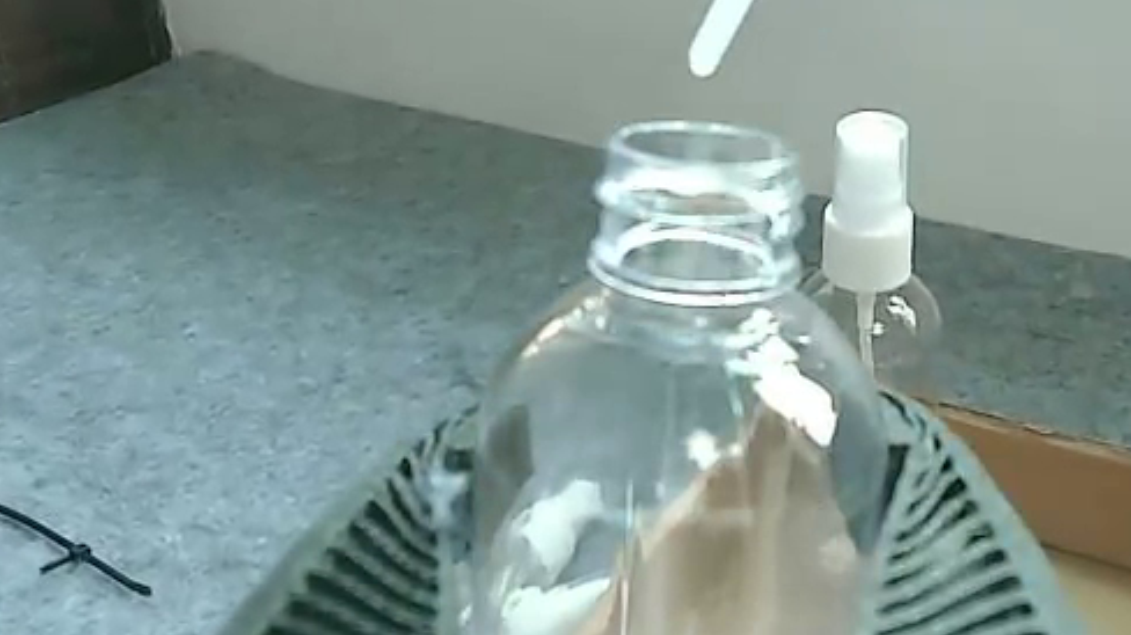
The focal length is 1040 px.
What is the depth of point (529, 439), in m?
0.10
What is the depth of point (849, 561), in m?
0.10
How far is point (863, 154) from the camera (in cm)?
24.9
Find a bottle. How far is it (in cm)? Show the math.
Pixel: (684, 358)
Opposite edges: (477, 440), (885, 459)
Size in the image = sqrt((885 - 477)^2 + (459 - 440)^2) = 408 px
True size: about 4.1 cm
Distance = focal length * true size / size in the image = 1040 * 4.1 / 408 = 10.5 cm
